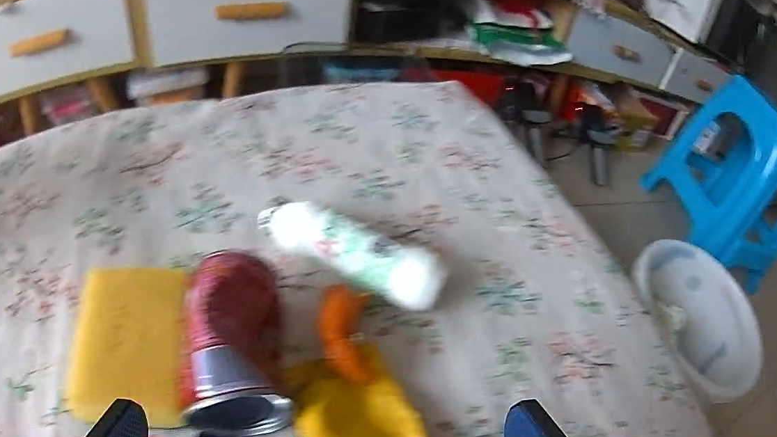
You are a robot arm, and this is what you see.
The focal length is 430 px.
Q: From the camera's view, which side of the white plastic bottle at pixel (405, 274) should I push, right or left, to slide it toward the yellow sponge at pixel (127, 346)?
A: right
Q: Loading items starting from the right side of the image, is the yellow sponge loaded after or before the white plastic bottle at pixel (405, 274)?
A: after
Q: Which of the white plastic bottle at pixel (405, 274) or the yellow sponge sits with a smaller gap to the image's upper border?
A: the white plastic bottle
